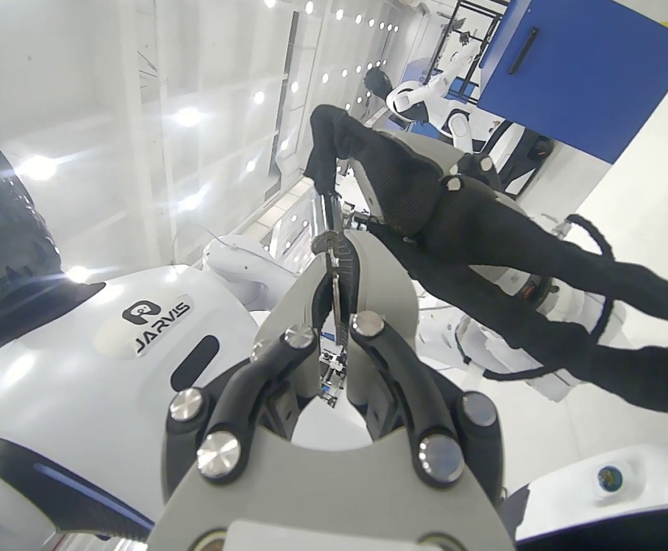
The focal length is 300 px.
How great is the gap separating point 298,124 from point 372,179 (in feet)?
20.096

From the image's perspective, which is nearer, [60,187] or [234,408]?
[234,408]

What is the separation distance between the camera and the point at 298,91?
16.861ft

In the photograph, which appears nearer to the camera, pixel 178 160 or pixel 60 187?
pixel 60 187

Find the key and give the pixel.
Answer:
(325, 242)

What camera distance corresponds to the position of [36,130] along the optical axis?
232.4 centimetres

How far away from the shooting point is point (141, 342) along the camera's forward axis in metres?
0.293

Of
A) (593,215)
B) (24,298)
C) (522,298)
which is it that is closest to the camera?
(522,298)

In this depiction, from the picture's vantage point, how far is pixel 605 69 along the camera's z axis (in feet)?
3.368

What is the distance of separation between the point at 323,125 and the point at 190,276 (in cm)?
31.3

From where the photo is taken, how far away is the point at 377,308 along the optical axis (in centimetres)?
10.3

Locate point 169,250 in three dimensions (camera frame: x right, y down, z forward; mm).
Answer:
(-2360, -366, 4292)

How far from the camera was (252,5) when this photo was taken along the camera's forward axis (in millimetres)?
3559

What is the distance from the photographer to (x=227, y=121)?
13.508 ft

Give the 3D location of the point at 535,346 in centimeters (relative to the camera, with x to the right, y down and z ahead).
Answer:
(11.0, 3.8, 16.7)

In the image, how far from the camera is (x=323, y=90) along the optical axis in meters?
5.721

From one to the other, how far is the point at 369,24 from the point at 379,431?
7917 millimetres

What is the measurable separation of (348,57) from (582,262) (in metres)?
7.281
